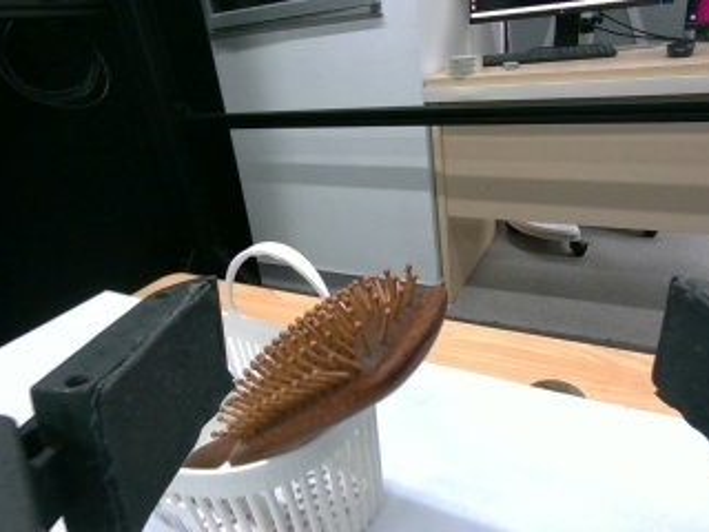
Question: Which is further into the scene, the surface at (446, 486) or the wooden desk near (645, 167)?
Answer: wooden desk near (645, 167)

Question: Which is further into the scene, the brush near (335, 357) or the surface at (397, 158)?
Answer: surface at (397, 158)

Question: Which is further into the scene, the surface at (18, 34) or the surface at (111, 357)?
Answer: surface at (18, 34)

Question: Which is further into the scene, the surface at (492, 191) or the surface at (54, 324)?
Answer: surface at (492, 191)

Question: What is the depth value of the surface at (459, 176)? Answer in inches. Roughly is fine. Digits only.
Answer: 56

